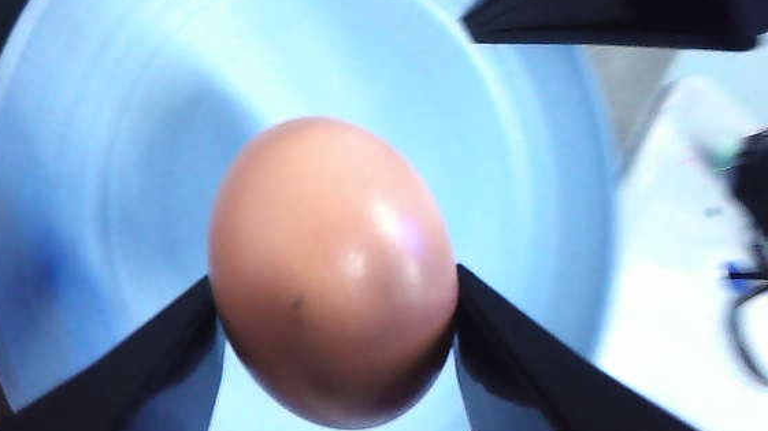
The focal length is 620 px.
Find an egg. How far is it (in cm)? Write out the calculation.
Pixel: (334, 277)
Edges: (333, 119), (333, 426)
Size in pixels = 426 − 119 = 307 px
Physical size ≈ 4.8 cm
Depth = focal length × physical size ÷ size in pixels = 620 × 4.8 ÷ 307 = 9.7 cm
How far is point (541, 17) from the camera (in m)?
0.209
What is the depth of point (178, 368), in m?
0.091
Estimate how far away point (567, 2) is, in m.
0.205
